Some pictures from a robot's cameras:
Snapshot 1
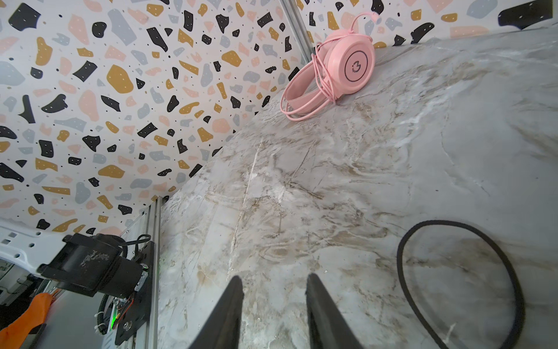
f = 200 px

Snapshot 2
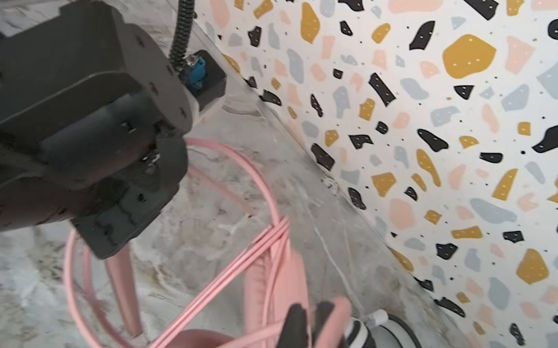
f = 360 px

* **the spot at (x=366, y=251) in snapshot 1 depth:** 223 mm.
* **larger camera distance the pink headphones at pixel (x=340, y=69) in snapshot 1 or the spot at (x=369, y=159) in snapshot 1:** The pink headphones at pixel (x=340, y=69) in snapshot 1.
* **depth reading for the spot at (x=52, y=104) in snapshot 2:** 144 mm.
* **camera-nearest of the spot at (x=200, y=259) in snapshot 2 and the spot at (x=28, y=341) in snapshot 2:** The spot at (x=28, y=341) in snapshot 2.
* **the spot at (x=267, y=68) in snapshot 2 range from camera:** 672 mm.
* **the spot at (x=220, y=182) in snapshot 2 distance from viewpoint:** 581 mm.
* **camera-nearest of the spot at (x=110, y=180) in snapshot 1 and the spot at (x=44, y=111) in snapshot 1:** The spot at (x=44, y=111) in snapshot 1.
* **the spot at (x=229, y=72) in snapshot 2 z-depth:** 696 mm.
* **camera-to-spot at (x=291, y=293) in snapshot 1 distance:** 240 mm.
